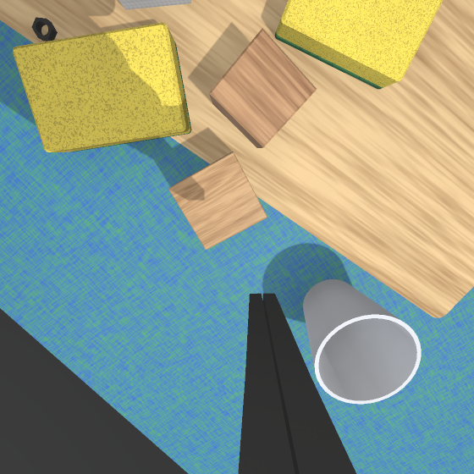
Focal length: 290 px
**The sponge located at (359,35) sideways from the fingers: how far? A rough figure will do.**
Right: 3 in.

**How much distance separates the camera from the surface at (305,334)? A rough figure will do.**
12 in.

**Does the hand's line of travel pass the cube located at (218,201) at a distance of 0.6 in or less? True or false?**
False.

**The gripper should point straight at the surface at (305,334). How far must it move in each in-plane direction? A rough figure will do.**
Right: 2 in / down: 5 in.

**my fingertips and the cup located at (359,346), less than 10 in apart? True or false?**
True.

**Need to align with the nut located at (40,24): what's my horizontal and vertical correction? A rough figure will do.**
Left: 6 in / up: 6 in.

**How far must the end effector move forward until its tips are level with the sponge located at (105,88)? A rough figure will do.**
4 in.

**Where's the block located at (261,90) relative to you, gripper frame, all three ways? A rough figure will do.**
Right: 0 in / up: 4 in / forward: 4 in.

